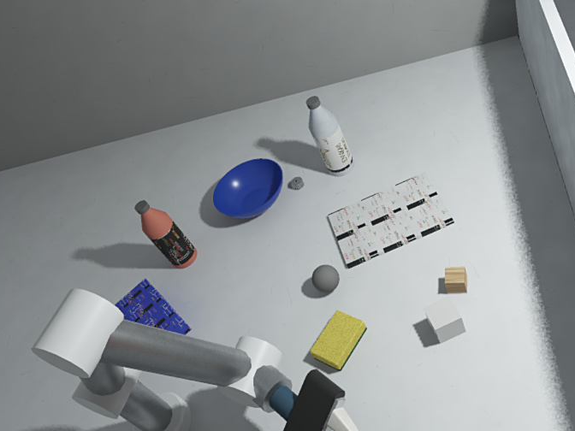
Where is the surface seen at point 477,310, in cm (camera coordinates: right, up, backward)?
(34.2, -17.1, -102.8)

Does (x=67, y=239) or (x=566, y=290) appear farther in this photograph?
(x=67, y=239)

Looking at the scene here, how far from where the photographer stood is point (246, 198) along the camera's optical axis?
1.462 metres

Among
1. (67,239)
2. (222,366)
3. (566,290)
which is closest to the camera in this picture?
(222,366)

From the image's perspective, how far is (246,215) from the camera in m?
1.357

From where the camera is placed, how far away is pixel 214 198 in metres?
1.426

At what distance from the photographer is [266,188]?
1458mm

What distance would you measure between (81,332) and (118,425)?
19.58 inches

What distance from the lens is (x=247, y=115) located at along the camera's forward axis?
5.607ft

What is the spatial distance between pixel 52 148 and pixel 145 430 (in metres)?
1.203

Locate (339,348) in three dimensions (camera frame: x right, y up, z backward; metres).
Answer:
(0.095, -0.243, -1.055)

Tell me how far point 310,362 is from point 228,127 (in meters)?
0.841

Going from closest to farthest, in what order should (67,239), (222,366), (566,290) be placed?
(222,366) → (566,290) → (67,239)

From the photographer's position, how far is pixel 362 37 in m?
1.529

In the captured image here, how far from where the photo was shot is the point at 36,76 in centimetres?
173.1

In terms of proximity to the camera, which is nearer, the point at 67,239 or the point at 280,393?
the point at 280,393

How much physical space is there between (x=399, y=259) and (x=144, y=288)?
0.571 metres

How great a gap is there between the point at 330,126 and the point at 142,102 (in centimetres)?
73.4

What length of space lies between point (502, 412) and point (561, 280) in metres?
0.264

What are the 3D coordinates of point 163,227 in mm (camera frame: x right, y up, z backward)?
(-277, -26, -1298)

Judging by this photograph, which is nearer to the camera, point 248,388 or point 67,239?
point 248,388

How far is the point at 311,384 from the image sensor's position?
87.9 cm

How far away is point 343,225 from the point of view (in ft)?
4.173
